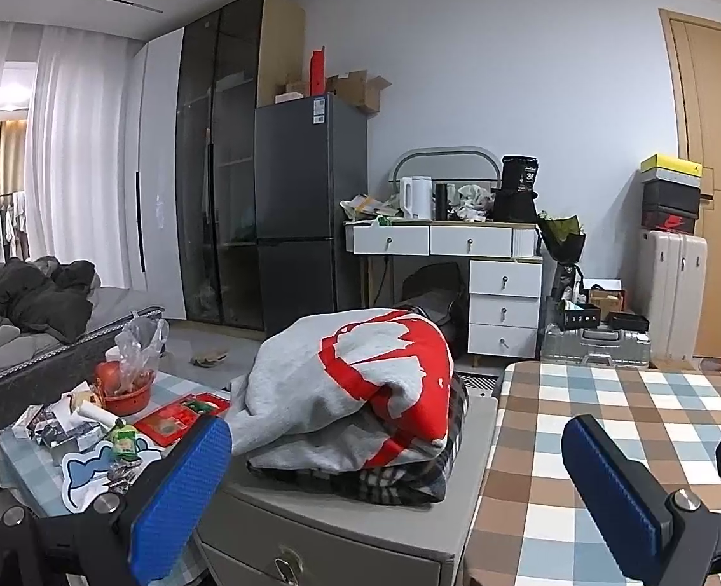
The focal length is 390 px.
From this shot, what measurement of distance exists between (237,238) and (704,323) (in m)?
2.38

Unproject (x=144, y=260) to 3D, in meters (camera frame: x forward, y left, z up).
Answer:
(2.153, 1.336, 0.202)

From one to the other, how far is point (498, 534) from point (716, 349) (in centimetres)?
192.5

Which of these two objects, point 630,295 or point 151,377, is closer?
point 151,377

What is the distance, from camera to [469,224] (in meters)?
1.46

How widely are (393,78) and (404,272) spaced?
101.0 centimetres

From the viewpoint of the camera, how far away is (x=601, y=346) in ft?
3.78

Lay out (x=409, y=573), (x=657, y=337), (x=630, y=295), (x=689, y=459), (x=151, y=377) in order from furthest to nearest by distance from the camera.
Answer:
1. (x=630, y=295)
2. (x=657, y=337)
3. (x=151, y=377)
4. (x=689, y=459)
5. (x=409, y=573)

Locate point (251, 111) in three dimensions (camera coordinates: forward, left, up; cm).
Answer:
(171.5, 54.5, 87.7)

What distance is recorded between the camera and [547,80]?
149.5 centimetres

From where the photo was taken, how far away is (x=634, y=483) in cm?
6.4

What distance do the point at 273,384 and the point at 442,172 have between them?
1.66m

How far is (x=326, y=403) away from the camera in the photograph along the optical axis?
0.960ft

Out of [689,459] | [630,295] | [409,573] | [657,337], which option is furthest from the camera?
[630,295]

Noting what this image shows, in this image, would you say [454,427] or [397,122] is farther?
[397,122]

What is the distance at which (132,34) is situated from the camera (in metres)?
1.78

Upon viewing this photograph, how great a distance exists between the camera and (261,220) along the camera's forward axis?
1732mm

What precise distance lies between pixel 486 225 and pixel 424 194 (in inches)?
10.75

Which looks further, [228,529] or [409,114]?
[409,114]

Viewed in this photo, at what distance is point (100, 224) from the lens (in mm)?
1991

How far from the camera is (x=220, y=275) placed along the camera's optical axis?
1.97 metres

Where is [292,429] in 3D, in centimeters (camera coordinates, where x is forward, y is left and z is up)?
(30.8, 5.8, -11.2)

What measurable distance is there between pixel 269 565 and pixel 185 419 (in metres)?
0.39
